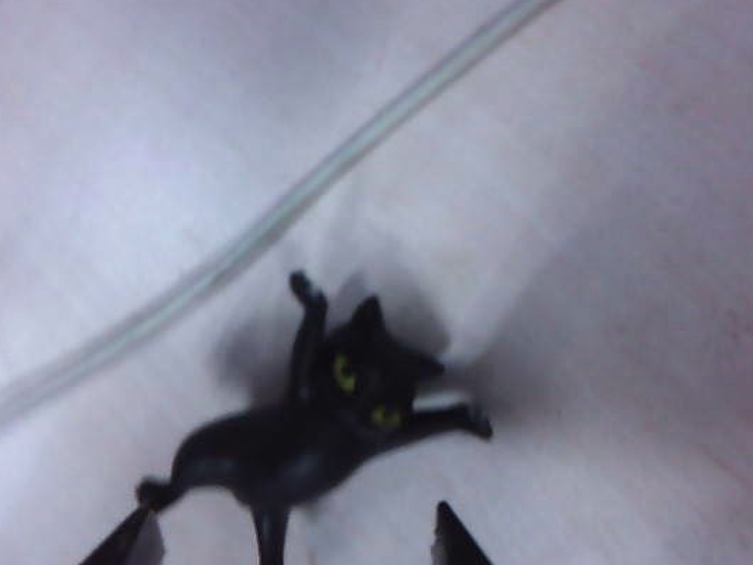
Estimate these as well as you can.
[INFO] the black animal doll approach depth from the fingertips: 0.6 in
